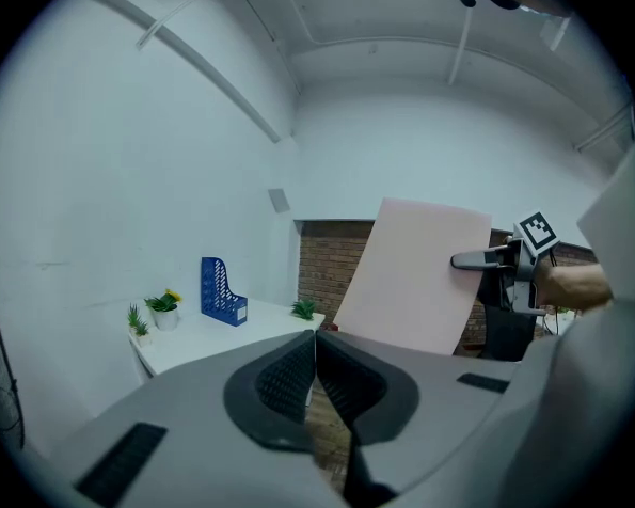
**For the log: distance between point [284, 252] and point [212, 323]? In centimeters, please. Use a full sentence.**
As the crow flies, point [284, 252] to point [212, 323] is 81.3 cm.

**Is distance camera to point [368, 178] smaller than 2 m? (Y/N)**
Y

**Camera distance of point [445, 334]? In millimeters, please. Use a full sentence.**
Measured from the camera, point [445, 334] is 225 mm away.

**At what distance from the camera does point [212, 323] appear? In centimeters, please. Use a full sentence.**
Looking through the camera, point [212, 323] is about 63.6 cm away.

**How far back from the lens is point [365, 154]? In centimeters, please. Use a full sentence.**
Relative to the camera, point [365, 154] sits at a depth of 124.8 cm.

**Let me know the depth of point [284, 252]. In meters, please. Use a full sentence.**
In camera coordinates, point [284, 252] has a depth of 1.344 m.

